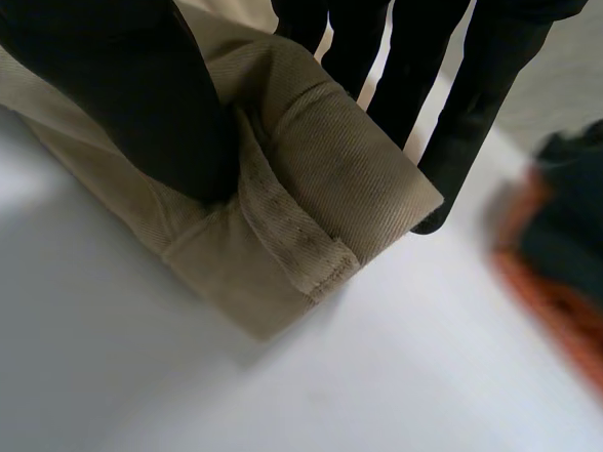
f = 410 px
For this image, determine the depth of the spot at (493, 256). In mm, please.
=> 269
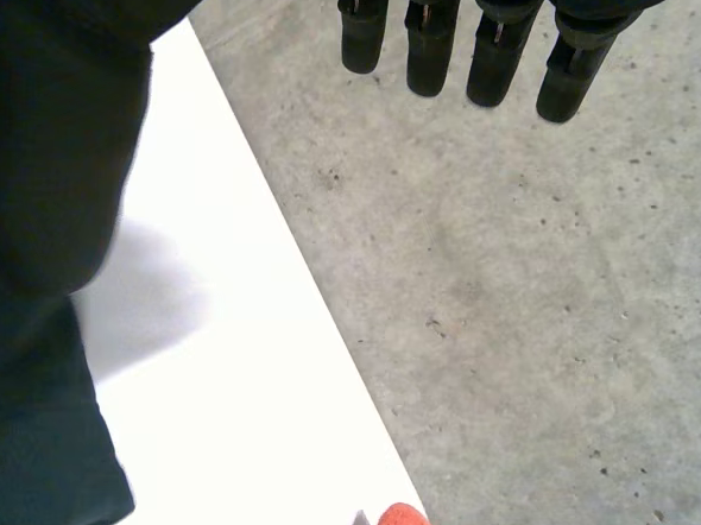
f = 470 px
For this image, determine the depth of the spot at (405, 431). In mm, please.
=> 566
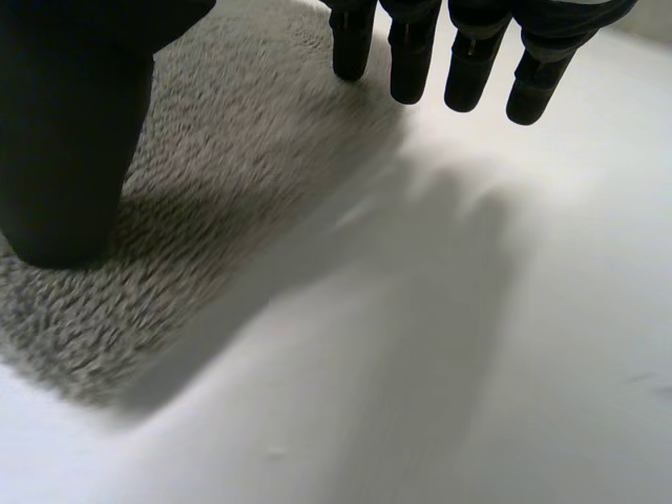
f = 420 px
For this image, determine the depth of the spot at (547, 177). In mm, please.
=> 214
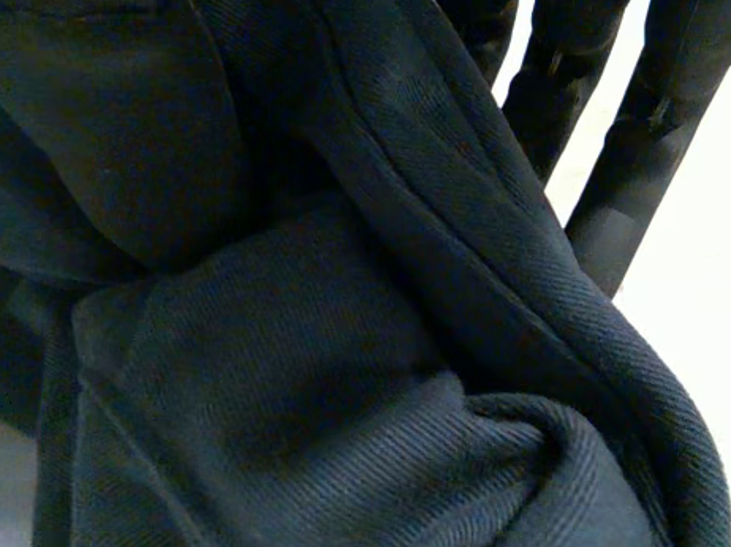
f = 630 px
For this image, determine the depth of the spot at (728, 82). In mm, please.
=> 564
